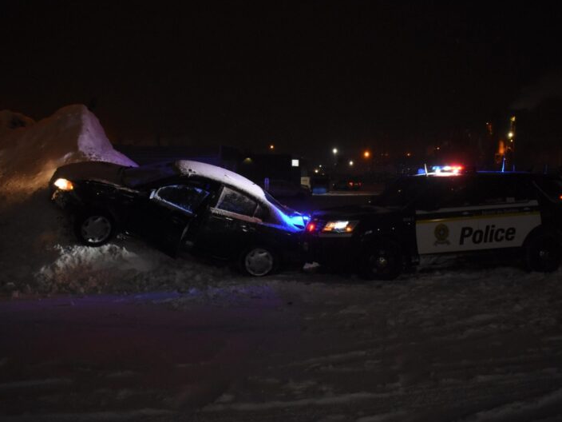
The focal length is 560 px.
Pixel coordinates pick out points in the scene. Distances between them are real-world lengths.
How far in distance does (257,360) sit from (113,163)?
6705mm

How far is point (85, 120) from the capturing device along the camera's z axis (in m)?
12.1

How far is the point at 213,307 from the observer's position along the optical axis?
6836 millimetres

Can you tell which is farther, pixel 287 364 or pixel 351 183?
pixel 351 183

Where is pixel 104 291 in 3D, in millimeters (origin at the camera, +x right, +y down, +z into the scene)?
(-2439, 1112, 7839)

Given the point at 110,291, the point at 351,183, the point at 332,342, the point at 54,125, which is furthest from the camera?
the point at 351,183

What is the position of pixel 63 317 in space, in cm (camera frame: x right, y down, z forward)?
(-238, 117, 620)

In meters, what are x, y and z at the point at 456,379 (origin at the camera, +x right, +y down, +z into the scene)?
(1.38, 1.32, 4.42)

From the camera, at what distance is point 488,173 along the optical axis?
901 cm

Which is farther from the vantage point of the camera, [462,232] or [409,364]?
[462,232]

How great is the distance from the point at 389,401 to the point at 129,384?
1.95 metres

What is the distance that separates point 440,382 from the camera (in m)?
4.36

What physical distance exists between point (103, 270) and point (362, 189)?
45.0 meters

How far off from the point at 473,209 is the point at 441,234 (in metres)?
0.65

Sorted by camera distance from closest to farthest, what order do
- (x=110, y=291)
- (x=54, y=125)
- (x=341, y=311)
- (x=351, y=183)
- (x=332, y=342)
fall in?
(x=332, y=342) < (x=341, y=311) < (x=110, y=291) < (x=54, y=125) < (x=351, y=183)

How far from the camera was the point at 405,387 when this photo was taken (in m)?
4.27

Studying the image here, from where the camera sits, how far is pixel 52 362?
4.78m

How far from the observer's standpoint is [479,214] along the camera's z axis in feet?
28.3

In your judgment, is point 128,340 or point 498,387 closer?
point 498,387

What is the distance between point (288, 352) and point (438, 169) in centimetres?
594

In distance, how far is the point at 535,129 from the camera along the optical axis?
60.2m

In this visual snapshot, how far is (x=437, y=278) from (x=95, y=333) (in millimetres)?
5060

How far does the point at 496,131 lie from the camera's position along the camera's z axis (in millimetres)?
27598
